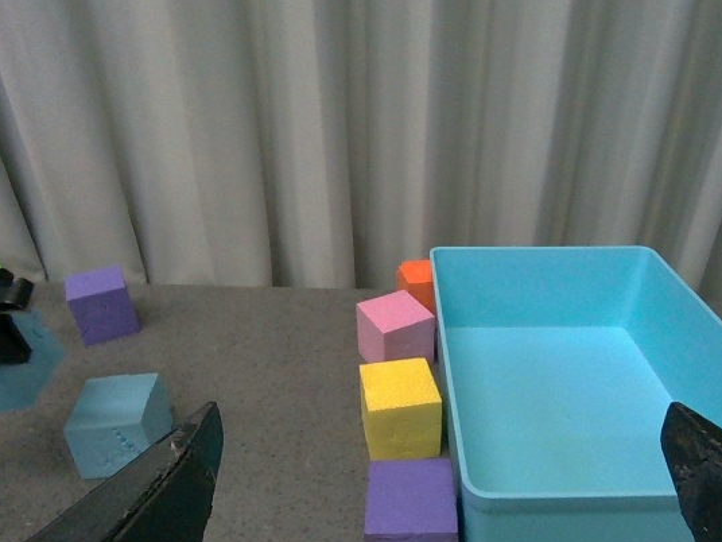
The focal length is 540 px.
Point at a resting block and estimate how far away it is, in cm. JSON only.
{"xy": [117, 425], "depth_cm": 40.8}
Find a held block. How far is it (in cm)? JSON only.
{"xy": [7, 388], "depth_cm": 36.2}
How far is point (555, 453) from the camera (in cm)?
45.5
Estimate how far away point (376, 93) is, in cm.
63.0
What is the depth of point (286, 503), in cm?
41.5
